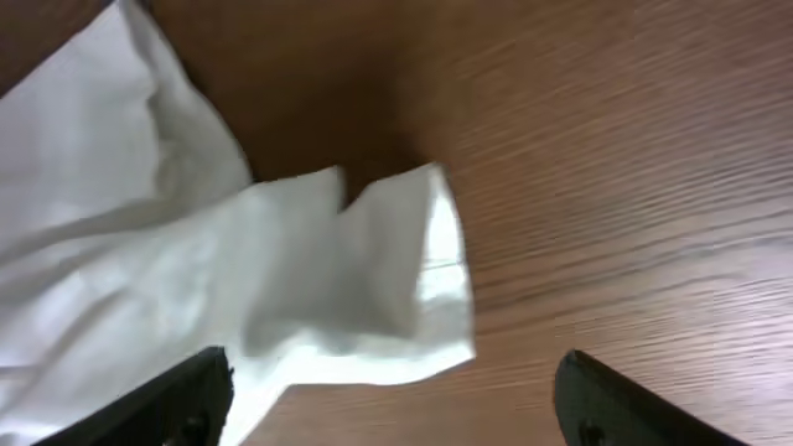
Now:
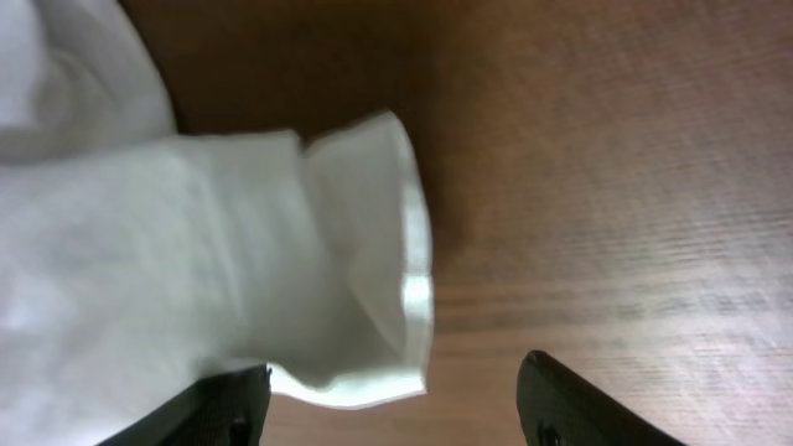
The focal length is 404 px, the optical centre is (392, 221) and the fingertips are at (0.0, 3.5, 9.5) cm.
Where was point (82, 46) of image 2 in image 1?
[182, 134]
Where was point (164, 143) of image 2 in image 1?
[245, 190]
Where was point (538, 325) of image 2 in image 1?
[558, 293]
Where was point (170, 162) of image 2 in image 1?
[250, 201]
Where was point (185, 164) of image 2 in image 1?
[261, 200]
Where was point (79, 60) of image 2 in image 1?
[181, 144]
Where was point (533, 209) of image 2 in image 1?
[534, 198]
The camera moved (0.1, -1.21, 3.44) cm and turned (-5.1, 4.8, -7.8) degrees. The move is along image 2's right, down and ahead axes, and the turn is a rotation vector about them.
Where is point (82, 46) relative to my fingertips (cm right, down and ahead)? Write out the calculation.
In image 1: (182, 134)
Lens distortion: small
Corrected for the turn = (182, 134) rotated by (5.1, -4.8, 7.8) degrees = (148, 58)
Parallax in x = 148 - 82 = 66 px
Pixels from centre = 148 - 392 = -244 px
Depth = (focal length * move right - pixels from centre * move ahead) / parallax = (404 * 0.1 - (-244) * 3.44) / 66 = (40.4 - (-839.36)) / 66 = 879.76 / 66 = 13.3 cm
Right of the camera ≈ -10.4 cm
Down from the camera ≈ -5.9 cm
From the fingertips = (right, down, depth) - fingertips = (-10.4, -5.9, 13.3) - (0.0, 3.5, 9.5) = (-10.4, -9.4, 3.8) cm
Between the fingers? no
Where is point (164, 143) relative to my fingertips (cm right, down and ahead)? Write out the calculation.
In image 1: (245, 190)
Lens distortion: small
Corrected for the turn = (245, 190) rotated by (5.1, -4.8, 7.8) degrees = (212, 129)
Parallax in x = 212 - 164 = 48 px
Pixels from centre = 212 - 392 = -180 px
Depth = (focal length * move right - pixels from centre * move ahead) / parallax = (404 * 0.1 - (-180) * 3.44) / 48 = (40.4 - (-619.2)) / 48 = 659.6 / 48 = 13.7 cm
Right of the camera = (x - centre x) * depth / focal length = (164 - 392) * 13.7 / 404 = -7.7 cm
Down from the camera = (y - centre y) * depth / focal length = (143 - 221) * 13.7 / 404 = -2.6 cm
From the fingertips = (right, down, depth) - fingertips = (-7.7, -2.6, 13.7) - (0.0, 3.5, 9.5) = (-7.7, -6.1, 4.2) cm
Between the fingers? no
